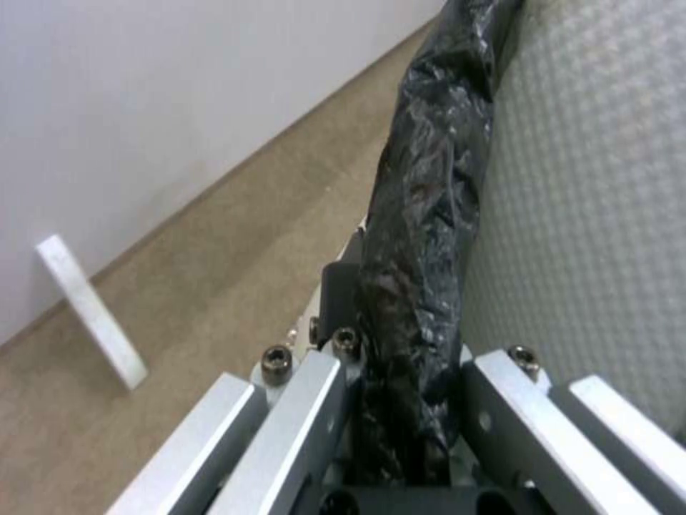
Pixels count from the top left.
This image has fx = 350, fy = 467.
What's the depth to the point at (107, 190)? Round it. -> 17 in
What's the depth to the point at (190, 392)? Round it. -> 18 in
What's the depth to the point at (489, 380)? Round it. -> 3 in
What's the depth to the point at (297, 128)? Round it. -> 29 in
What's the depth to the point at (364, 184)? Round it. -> 28 in
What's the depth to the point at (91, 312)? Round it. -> 17 in
